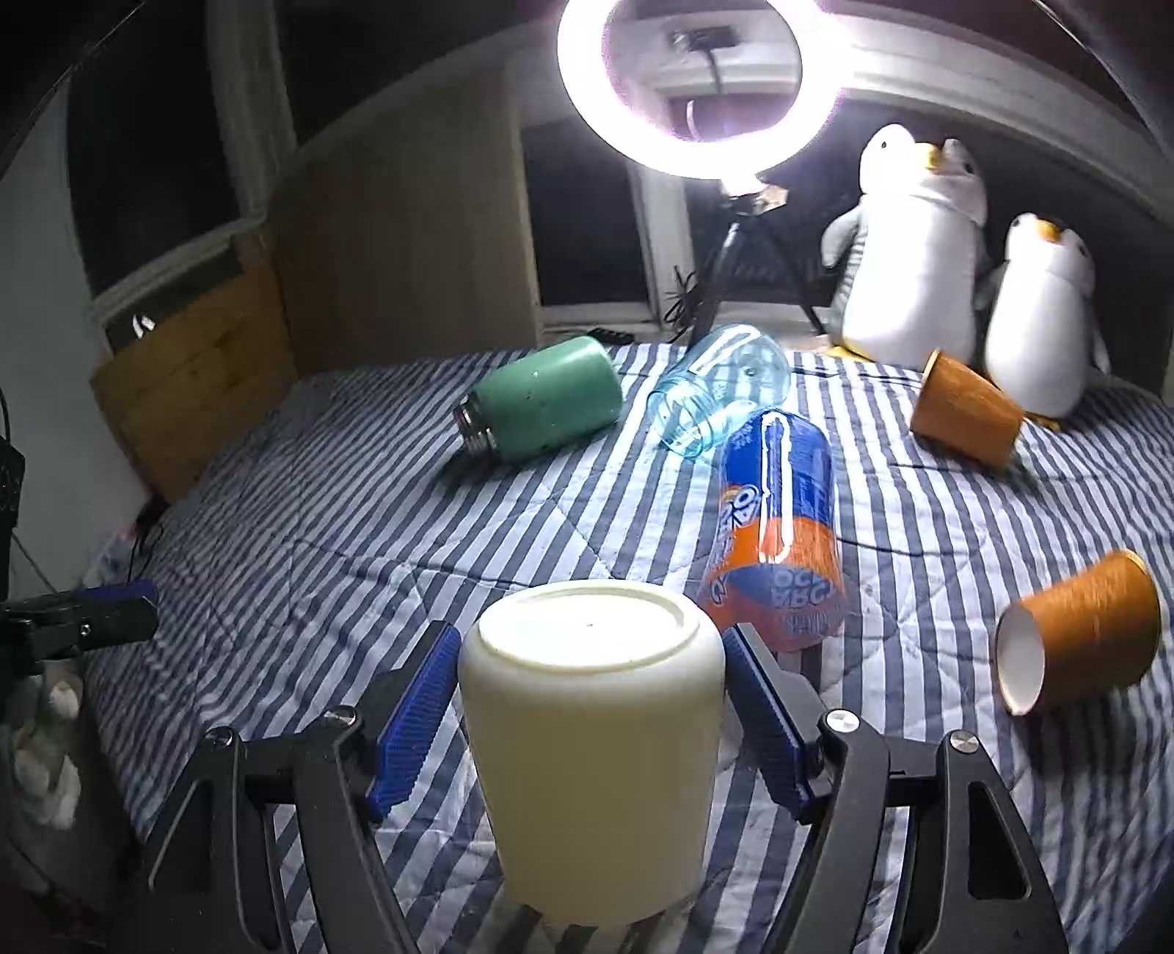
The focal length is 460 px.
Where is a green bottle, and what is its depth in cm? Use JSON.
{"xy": [556, 395], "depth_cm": 32.2}
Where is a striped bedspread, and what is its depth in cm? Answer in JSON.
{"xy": [344, 528], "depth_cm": 32.9}
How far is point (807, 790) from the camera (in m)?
0.060
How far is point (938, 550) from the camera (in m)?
0.206
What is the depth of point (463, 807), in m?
0.161
